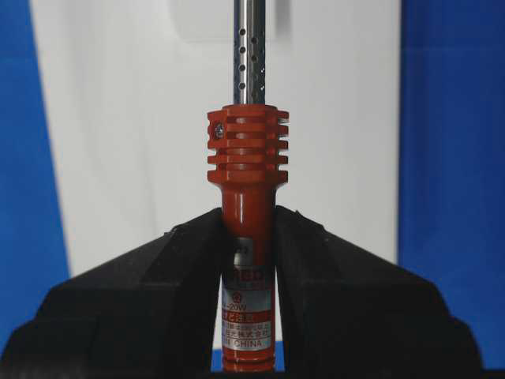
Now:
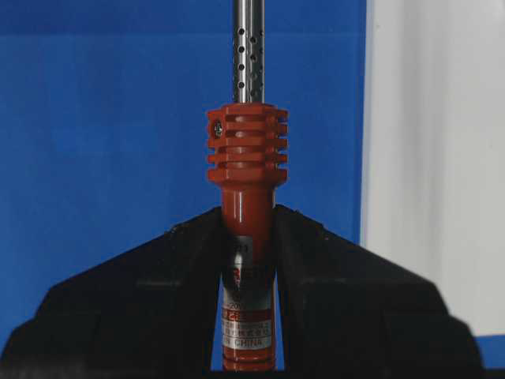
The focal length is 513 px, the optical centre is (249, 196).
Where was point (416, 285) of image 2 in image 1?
on the gripper
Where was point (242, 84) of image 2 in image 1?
moved
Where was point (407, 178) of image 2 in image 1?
[114, 208]
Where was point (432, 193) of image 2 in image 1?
[141, 222]
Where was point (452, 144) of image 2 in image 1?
[156, 173]
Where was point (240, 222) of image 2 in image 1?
moved
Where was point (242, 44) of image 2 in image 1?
moved
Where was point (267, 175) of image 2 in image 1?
moved
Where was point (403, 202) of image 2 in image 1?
[114, 232]
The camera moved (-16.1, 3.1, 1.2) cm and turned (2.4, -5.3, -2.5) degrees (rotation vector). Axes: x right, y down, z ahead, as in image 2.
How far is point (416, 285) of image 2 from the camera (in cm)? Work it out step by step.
Match in image 1: it moves with the camera, so can't triangulate
Estimated depth ≈ 8.2 cm
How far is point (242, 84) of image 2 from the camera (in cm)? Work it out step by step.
Match in image 1: it moved, so can't triangulate
Estimated depth ≈ 15.3 cm
